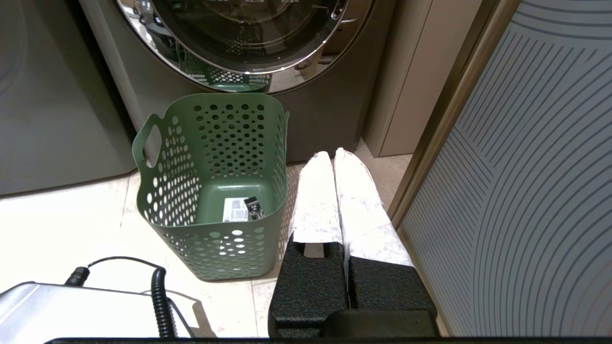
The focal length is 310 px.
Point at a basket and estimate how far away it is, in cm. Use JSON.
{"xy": [210, 191], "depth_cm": 92.2}
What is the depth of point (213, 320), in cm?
68.7
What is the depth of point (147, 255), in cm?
78.6
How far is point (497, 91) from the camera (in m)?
0.43
